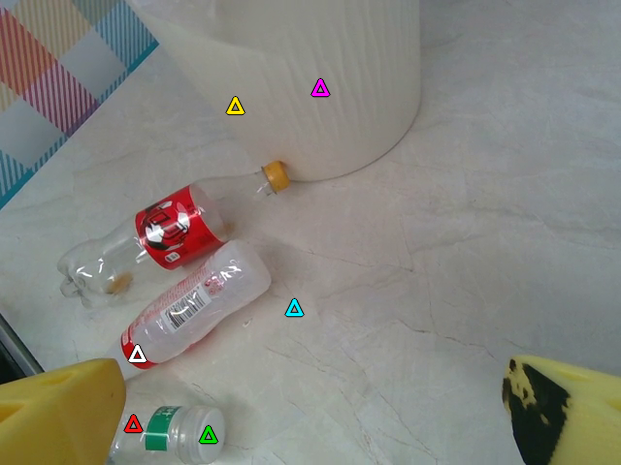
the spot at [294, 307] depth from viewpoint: 0.35 m
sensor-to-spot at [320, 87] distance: 0.31 m
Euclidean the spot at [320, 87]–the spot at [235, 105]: 0.08 m
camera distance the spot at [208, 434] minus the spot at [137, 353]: -0.05 m
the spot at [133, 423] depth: 0.30 m
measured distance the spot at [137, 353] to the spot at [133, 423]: 0.06 m
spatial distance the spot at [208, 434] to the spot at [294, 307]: 0.12 m
